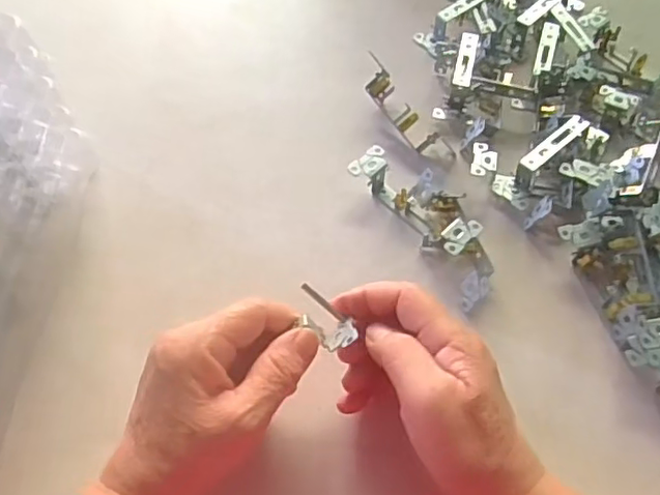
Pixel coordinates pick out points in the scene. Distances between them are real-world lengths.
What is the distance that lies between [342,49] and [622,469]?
0.396 m

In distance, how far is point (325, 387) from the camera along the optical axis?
38.0 centimetres

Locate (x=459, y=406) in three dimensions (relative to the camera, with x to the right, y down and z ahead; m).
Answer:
(0.064, 0.079, 0.303)

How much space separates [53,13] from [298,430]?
1.465ft

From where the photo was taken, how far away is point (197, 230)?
45.6 cm

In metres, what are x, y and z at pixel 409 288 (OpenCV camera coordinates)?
(0.046, 0.023, 0.351)

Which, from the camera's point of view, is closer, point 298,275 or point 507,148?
point 298,275

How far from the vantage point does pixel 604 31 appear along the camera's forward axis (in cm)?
54.0

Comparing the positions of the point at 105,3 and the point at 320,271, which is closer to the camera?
the point at 320,271

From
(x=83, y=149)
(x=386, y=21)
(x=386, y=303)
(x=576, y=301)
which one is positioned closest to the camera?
(x=386, y=303)

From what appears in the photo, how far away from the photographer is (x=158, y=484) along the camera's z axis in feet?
1.011

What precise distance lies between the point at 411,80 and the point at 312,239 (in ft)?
0.585

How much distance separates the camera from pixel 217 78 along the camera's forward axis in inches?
21.11

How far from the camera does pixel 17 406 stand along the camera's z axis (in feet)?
1.303

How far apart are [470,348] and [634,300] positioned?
144 millimetres

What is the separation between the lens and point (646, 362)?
1.244ft

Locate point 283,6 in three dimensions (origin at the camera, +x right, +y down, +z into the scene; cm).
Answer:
(-4.3, -22.6, 58.0)

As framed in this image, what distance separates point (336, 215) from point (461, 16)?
0.755 feet

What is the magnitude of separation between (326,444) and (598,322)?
203mm

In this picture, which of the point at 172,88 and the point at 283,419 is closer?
the point at 283,419

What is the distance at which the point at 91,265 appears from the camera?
17.24 inches

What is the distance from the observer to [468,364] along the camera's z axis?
0.320 m

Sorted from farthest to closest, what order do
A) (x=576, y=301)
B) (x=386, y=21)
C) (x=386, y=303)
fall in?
(x=386, y=21) → (x=576, y=301) → (x=386, y=303)
